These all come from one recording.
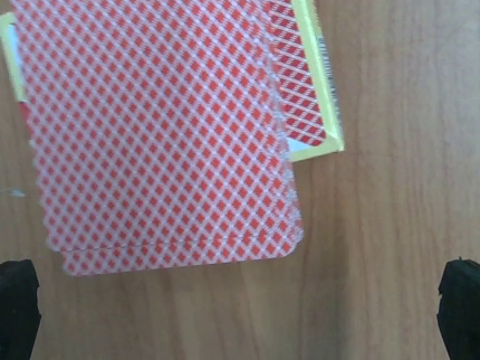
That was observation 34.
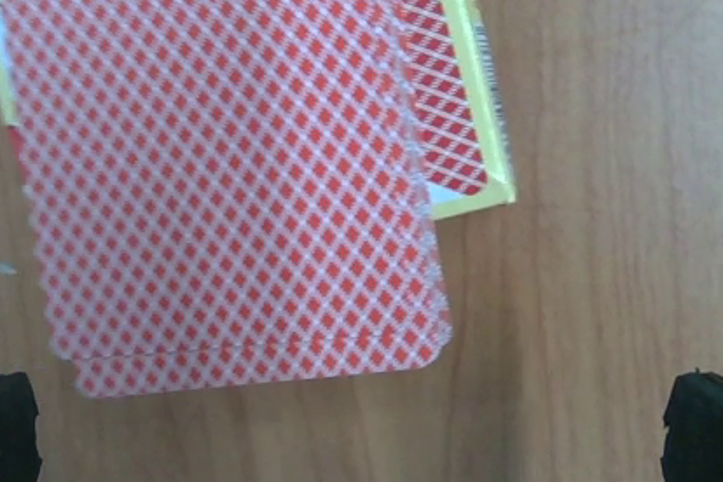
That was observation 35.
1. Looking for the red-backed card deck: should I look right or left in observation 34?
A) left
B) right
A) left
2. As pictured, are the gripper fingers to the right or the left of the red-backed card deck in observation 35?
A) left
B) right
B) right
